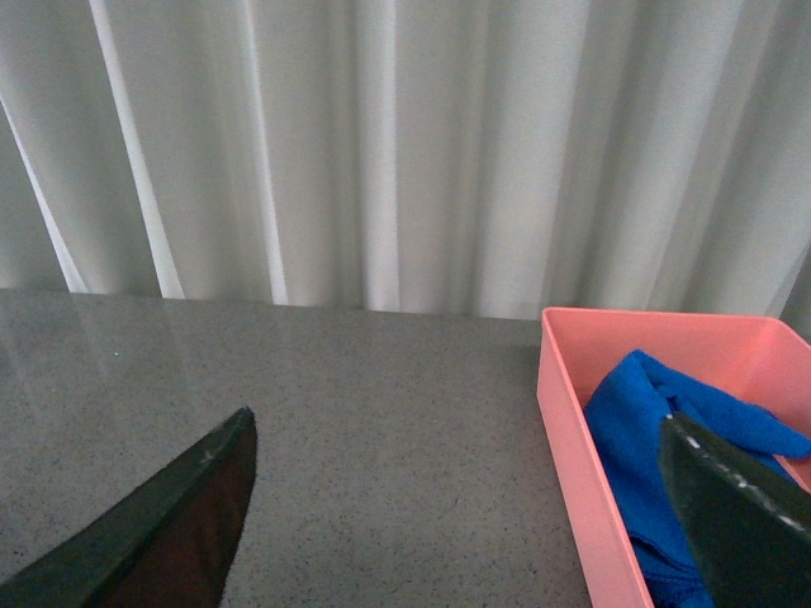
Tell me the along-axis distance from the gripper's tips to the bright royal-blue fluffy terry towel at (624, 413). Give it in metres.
0.244 m

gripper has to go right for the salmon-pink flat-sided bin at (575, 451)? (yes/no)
yes

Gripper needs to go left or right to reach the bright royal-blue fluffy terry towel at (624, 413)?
right

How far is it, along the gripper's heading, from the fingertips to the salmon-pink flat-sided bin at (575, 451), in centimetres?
20.4 cm

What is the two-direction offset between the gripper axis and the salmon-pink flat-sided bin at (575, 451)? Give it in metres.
0.121 m to the right, then 0.217 m down

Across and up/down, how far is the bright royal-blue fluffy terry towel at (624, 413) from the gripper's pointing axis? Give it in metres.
0.173 m to the right, then 0.215 m down

